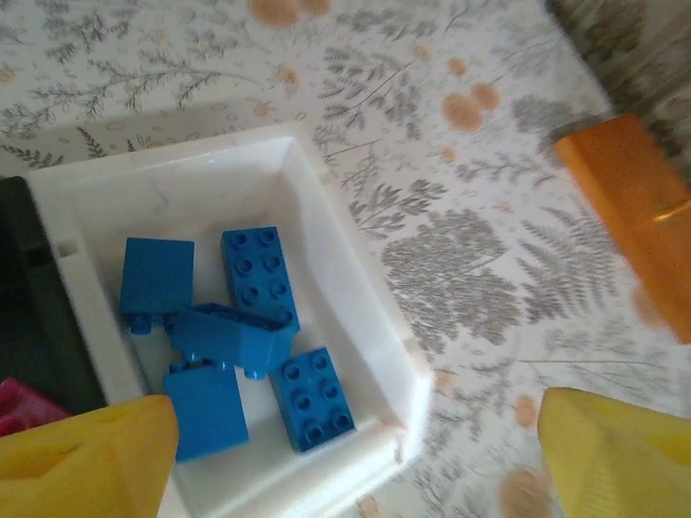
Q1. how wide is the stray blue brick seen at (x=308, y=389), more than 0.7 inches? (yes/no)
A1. Yes

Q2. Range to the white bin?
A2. 8.1 inches

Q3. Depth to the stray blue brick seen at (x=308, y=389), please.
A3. 8.7 inches

